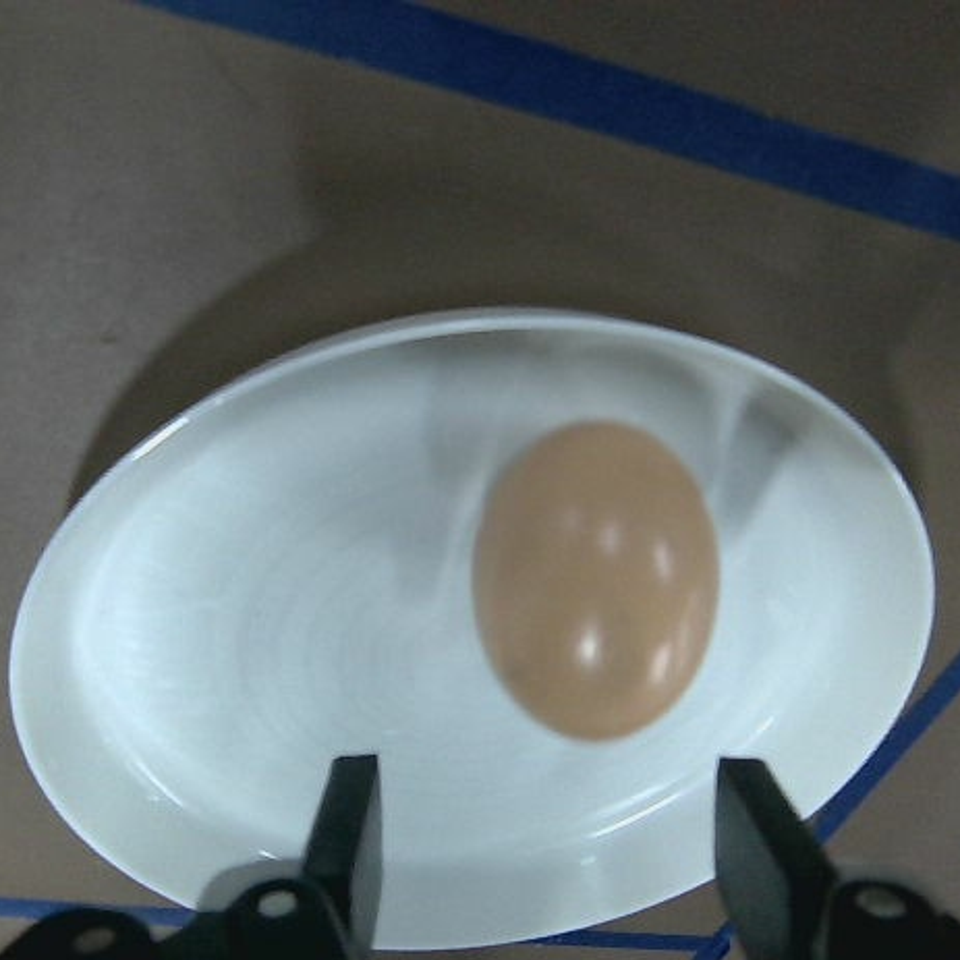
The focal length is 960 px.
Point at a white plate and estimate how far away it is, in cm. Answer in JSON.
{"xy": [239, 685], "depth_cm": 21.0}
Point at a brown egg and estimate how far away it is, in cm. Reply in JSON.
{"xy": [596, 581], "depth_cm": 18.3}
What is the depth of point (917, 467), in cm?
19.9
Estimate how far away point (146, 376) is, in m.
0.168
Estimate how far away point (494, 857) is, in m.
0.260
